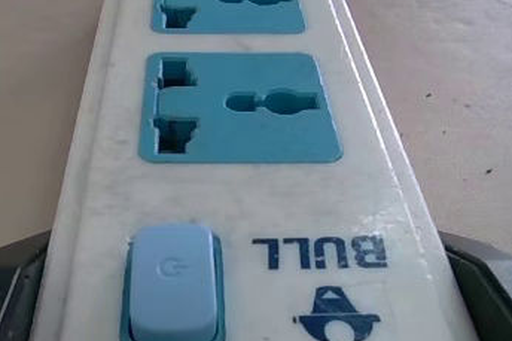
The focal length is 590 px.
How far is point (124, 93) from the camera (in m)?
0.108
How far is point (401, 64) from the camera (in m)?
0.177
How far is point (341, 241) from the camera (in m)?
0.079
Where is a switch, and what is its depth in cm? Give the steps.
Position in the image: (171, 295)
Opposite edges: (128, 290), (217, 285)
Size in the image = sqrt((217 - 128)^2 + (290 - 285)^2) = 89 px
Real size ≈ 1.1 cm
Depth = focal length * real size / size in the image = 590 * 1.1 / 89 = 7.3 cm
